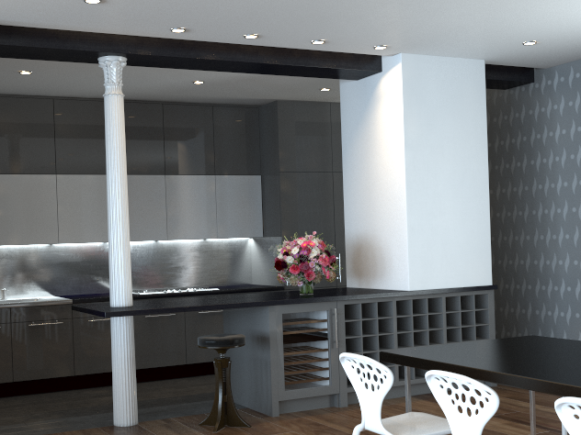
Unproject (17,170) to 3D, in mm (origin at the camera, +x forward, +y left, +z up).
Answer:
(8132, 2762, 482)

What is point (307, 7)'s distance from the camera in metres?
5.66

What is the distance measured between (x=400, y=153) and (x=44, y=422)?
3.76 m

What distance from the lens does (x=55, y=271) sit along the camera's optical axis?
8.63m

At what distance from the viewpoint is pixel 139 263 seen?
909 cm

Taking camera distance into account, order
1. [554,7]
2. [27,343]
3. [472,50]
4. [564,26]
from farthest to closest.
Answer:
1. [27,343]
2. [472,50]
3. [564,26]
4. [554,7]

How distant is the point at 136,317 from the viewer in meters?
8.23

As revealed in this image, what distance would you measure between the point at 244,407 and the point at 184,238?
262cm

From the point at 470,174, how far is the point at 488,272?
35.6 inches

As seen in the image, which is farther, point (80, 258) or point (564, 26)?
point (80, 258)

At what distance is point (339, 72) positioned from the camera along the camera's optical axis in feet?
24.2

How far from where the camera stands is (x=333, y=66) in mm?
7173

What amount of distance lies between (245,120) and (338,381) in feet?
12.2

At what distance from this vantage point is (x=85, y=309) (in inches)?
247

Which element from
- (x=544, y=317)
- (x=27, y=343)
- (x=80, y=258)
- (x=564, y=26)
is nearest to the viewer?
(x=564, y=26)

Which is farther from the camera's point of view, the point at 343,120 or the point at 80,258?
the point at 80,258

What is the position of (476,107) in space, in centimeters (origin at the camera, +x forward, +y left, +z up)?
(756, -168, 99)

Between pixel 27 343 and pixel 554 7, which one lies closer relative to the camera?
pixel 554 7

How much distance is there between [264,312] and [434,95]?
2.48 metres

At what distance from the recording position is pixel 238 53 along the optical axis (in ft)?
22.1

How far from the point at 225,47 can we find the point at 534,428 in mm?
3718

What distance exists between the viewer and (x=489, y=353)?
4604 millimetres

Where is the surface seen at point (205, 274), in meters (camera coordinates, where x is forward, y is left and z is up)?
(9.48, 1.00, -0.67)
